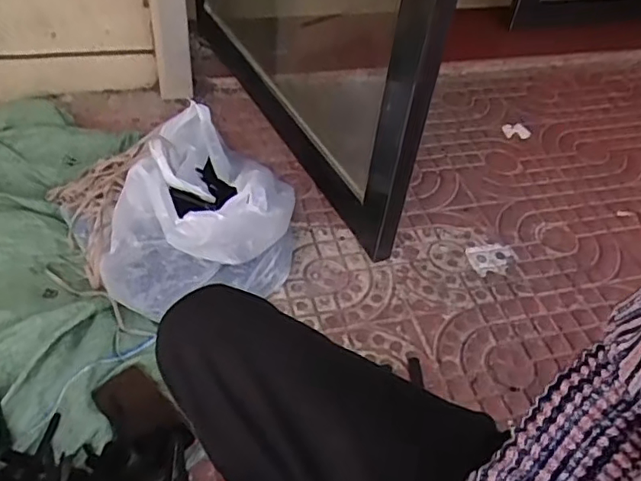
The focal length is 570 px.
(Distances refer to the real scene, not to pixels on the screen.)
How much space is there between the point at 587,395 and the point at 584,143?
1.459 metres

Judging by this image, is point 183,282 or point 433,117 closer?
point 183,282

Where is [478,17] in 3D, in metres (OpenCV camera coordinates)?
(0.654, -0.920, 2.355)

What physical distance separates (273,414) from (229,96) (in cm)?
113.7

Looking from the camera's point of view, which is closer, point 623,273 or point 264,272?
point 264,272

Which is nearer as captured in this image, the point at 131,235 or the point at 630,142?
the point at 131,235

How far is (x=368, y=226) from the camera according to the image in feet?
3.730

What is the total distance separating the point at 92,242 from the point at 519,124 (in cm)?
122.7

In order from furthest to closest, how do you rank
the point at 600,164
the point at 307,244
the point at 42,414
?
the point at 600,164 → the point at 307,244 → the point at 42,414

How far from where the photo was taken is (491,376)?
971mm

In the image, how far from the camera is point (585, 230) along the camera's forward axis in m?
1.321

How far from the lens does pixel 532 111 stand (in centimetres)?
173.6

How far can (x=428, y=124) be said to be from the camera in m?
1.578

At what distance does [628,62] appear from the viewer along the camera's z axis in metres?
2.047

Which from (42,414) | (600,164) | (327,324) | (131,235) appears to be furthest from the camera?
(600,164)

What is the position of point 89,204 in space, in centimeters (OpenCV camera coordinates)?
(-41.4, -6.4, 101.7)

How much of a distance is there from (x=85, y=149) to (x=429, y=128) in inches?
34.42

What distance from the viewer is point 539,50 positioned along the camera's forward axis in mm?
2031

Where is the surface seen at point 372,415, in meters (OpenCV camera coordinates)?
(0.041, 0.137, 0.447)

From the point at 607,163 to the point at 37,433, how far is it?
1477 millimetres

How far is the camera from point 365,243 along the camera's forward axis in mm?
1149

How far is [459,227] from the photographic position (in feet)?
4.108

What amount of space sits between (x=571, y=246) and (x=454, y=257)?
0.294m
